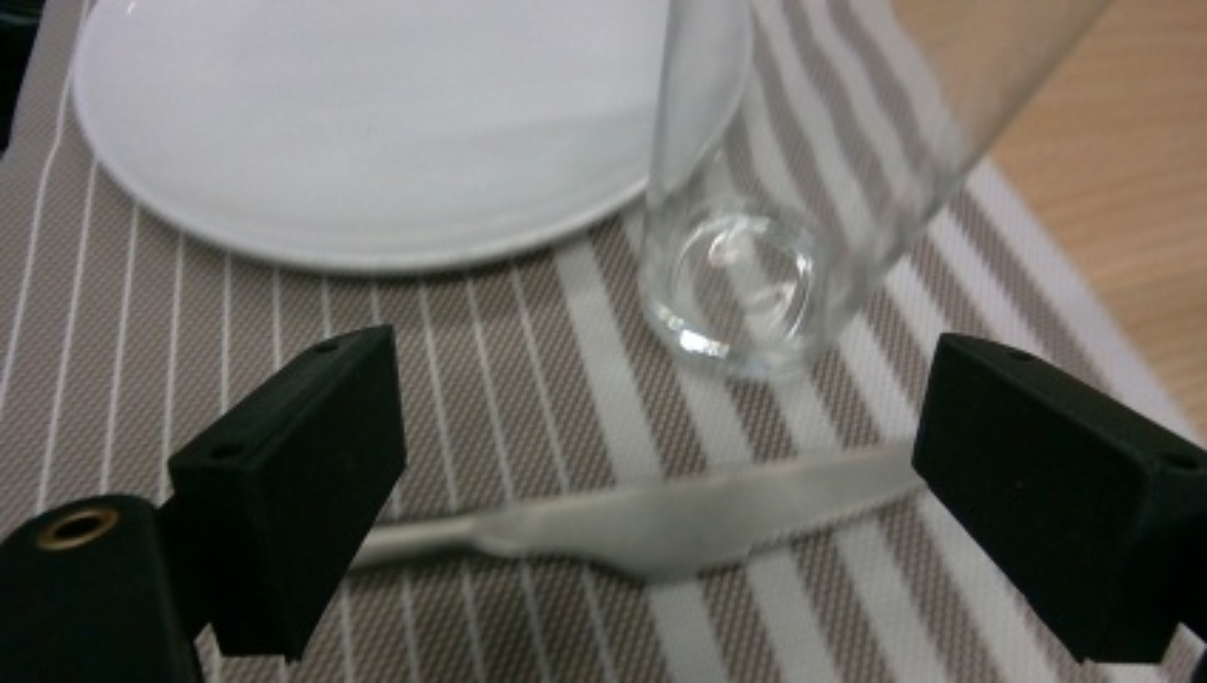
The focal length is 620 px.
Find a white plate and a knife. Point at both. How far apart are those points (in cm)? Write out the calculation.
White plate: at (357, 135), depth ≈ 19.1 cm
Knife: at (659, 530), depth ≈ 13.6 cm
Difference across the image ≈ 13.8 cm
Depth difference = 19.1 − 13.6 = 5.5 cm
Straight-line distance = √(difference across the image² + depth difference²) = √(13.8² + 5.5²) = 14.9 cm
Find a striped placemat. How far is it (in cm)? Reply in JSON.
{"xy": [152, 323], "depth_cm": 16.0}
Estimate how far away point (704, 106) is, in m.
0.10
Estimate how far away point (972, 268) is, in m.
0.18
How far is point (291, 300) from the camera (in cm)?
16.5
